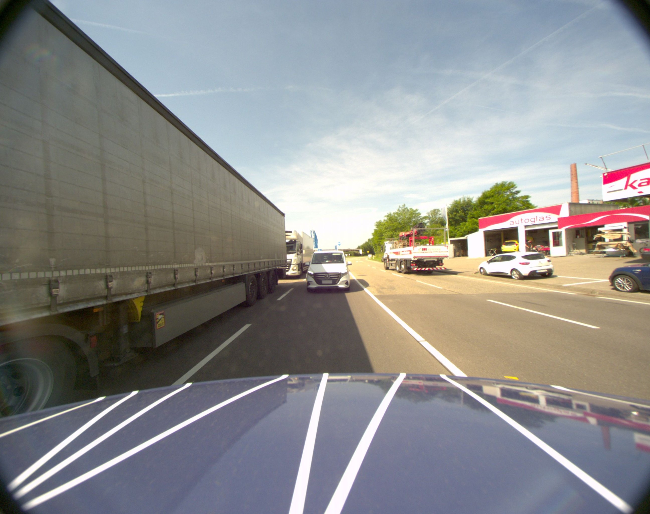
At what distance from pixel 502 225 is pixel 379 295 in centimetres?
2472

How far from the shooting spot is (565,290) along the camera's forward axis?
8.96 metres

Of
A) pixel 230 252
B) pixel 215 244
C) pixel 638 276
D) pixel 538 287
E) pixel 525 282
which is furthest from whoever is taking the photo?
pixel 525 282

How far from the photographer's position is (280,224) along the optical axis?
12075 mm

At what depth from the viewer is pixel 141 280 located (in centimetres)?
308

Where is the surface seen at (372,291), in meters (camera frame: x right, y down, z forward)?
(2.10, 1.45, 10.34)

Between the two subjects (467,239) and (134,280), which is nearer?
(134,280)

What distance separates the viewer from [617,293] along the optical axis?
26.8ft

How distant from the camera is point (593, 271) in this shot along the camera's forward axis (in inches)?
498

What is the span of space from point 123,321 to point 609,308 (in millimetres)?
11174

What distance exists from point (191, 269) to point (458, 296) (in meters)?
9.18

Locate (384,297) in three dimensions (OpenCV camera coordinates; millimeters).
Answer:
(2290, 1487, 8939)

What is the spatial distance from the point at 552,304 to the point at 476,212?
3710cm

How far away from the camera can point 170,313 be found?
370 centimetres

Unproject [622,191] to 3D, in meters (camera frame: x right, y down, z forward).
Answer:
(15.26, -3.49, 11.77)

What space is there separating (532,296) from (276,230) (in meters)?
10.7

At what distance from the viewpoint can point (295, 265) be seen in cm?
1603

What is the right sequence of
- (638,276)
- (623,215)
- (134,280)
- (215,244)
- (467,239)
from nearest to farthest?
1. (134,280)
2. (215,244)
3. (638,276)
4. (623,215)
5. (467,239)

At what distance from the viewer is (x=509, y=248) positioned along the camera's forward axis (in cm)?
2603

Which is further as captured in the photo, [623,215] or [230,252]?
[623,215]

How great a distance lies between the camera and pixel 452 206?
136ft

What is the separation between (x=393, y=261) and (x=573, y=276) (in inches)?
495

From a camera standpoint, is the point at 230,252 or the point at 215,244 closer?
the point at 215,244
